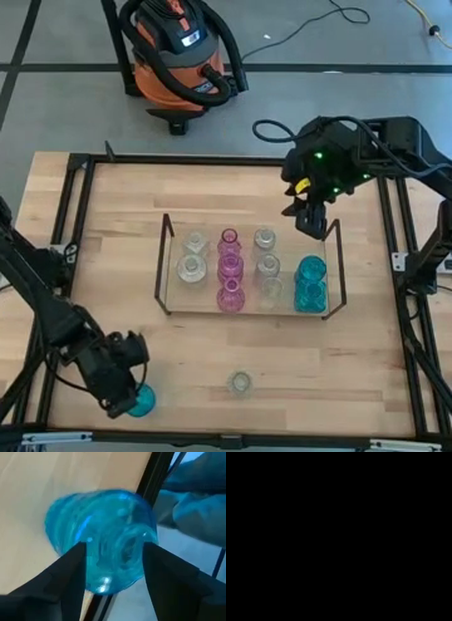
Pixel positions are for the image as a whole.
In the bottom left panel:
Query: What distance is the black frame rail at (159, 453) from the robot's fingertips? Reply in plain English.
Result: I estimate 0.170 m.
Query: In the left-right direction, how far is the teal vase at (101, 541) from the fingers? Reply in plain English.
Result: Best guess: 0.005 m left.
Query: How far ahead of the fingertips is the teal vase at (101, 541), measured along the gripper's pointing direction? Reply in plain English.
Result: Roughly 0.015 m ahead of the tips.
